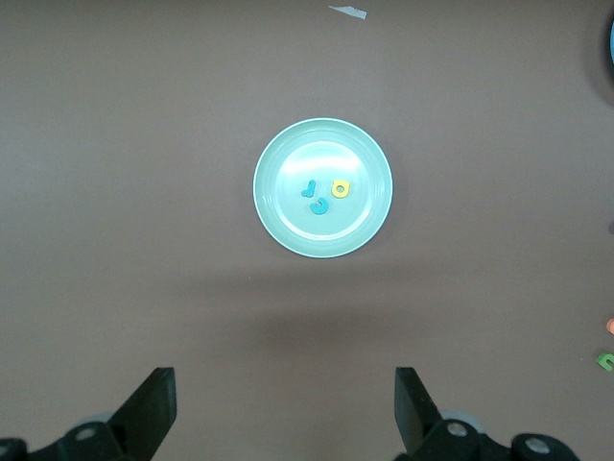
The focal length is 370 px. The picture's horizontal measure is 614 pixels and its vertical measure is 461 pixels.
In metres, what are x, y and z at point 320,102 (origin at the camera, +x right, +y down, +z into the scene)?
(0.016, -0.193, 0.541)

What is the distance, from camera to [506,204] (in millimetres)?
550

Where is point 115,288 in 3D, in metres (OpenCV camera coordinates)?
(-0.303, 0.084, 0.575)

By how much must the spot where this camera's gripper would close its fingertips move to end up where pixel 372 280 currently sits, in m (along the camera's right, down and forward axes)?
(0.106, 0.008, 0.401)

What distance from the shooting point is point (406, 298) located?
56.7cm

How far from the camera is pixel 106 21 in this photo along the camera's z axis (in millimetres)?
534

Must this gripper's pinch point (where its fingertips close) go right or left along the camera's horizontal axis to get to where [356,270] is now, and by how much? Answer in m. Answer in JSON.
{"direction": "right", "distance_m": 0.081}

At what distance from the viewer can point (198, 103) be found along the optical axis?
1.782ft

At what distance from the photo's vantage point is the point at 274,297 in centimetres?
57.1

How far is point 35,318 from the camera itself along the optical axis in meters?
0.582

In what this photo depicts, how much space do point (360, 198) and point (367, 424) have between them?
1.171 feet

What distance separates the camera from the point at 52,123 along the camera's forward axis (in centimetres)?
55.1

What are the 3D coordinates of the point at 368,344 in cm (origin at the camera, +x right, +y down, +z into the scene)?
(9.1, 17.0, 57.5)

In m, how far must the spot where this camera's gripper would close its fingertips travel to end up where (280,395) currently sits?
0.466

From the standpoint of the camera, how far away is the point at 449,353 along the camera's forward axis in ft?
1.885

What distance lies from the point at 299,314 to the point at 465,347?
0.860ft

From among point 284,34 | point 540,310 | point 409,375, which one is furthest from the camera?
point 540,310

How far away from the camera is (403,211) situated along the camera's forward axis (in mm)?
555

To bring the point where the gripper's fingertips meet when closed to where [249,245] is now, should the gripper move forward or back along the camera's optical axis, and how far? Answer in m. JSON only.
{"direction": "forward", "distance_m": 0.399}

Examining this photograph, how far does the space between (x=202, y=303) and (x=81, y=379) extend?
239 millimetres

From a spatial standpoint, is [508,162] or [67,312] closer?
[508,162]

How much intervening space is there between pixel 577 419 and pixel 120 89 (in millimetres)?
864

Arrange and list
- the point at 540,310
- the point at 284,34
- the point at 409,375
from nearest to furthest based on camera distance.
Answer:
the point at 409,375 → the point at 284,34 → the point at 540,310

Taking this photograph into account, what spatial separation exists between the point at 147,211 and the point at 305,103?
11.32 inches

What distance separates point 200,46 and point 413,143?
34.0 cm

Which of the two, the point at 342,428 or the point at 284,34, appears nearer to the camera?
the point at 284,34
